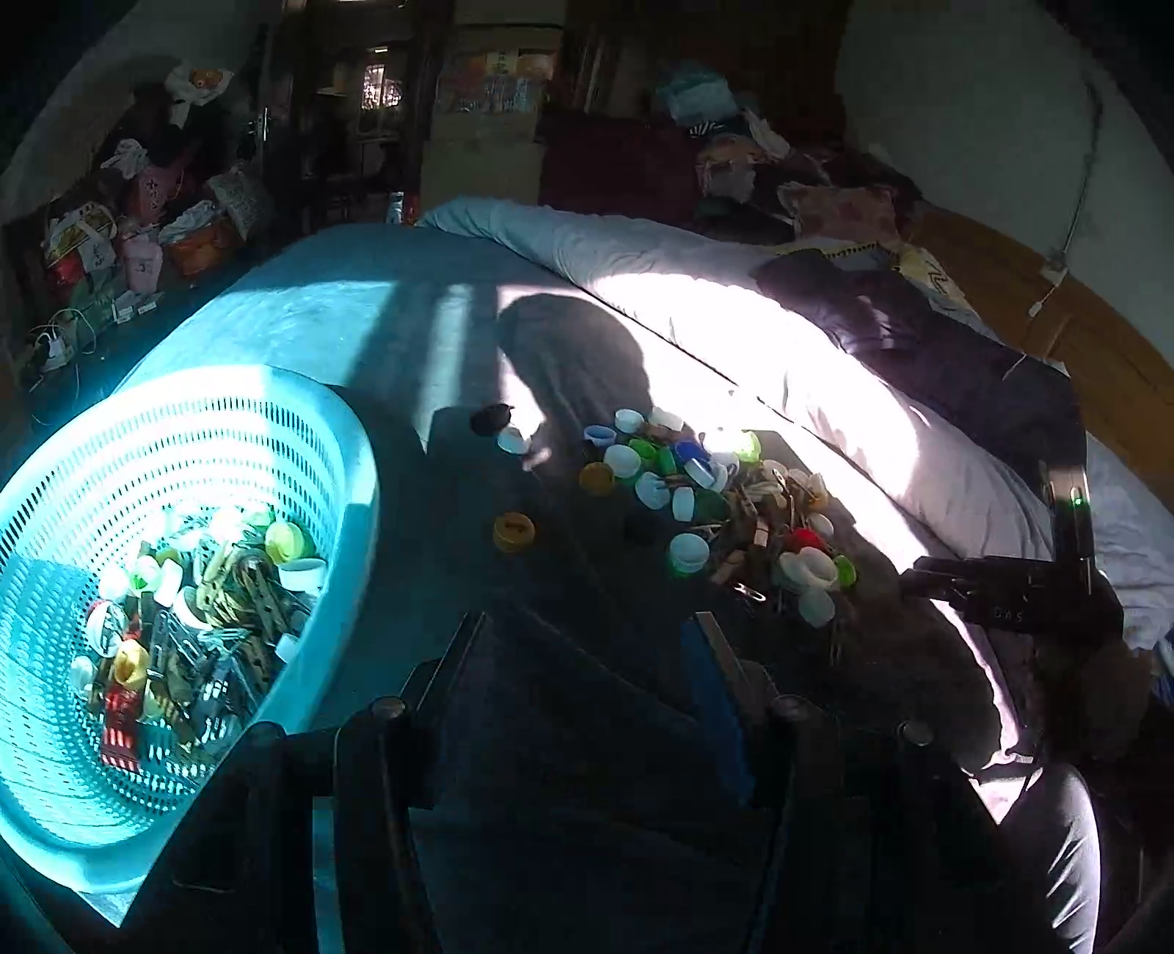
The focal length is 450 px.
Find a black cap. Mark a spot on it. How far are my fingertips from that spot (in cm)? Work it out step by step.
Where the fingertips would meet: at (586, 620), depth ≈ 13.1 cm
Black cap: at (490, 418), depth ≈ 40.6 cm
Forward = object depth − fingertip depth = 40.6 − 13.1 = 27.5 cm
Right of the fingertips ≈ -9.0 cm
Down from the fingertips ≈ -11.3 cm
Distance = √(forward² + right² + down²) = √(27.5² + (-9.0)² + (-11.3)²) = 31.1 cm
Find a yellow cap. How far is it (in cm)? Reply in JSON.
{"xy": [514, 532], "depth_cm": 31.8}
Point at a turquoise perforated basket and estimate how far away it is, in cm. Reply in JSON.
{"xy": [221, 440], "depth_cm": 25.6}
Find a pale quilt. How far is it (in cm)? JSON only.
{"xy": [808, 367], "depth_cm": 53.3}
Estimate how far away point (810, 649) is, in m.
0.30
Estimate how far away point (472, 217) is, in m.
0.89
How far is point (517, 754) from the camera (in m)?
0.22
